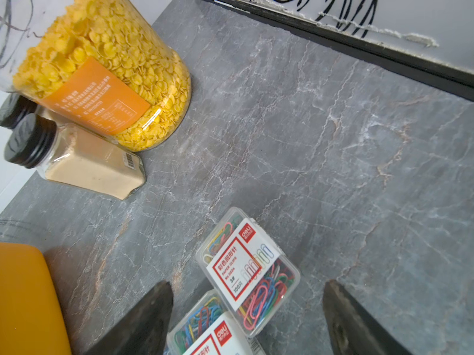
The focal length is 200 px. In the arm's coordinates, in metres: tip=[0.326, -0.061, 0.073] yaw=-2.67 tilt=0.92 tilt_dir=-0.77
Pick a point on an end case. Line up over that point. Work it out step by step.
End case: at (247, 270)
Where the gripper would land: (273, 283)
Error right in the image ~ -0.018 m
Error up in the image ~ 0.007 m
Image right, in the arm's axes = (cos(yaw), sin(yaw)) = (cos(-2.67), sin(-2.67)) = (-0.891, -0.454)
Image up, in the arm's axes = (-sin(yaw), cos(yaw)) = (0.454, -0.891)
Move = error right * image right + error up * image up = -0.018 * (-0.891, -0.454) + 0.007 * (0.454, -0.891) = (0.019, 0.002) m
New position = tip + move = (0.326, -0.061) + (0.019, 0.002) = (0.345, -0.059) m
Length of the move = sqrt(0.019**2 + 0.002**2) = 0.019 m
Already lined up (within 0.02 m)? 0.019 < 0.02, so yes
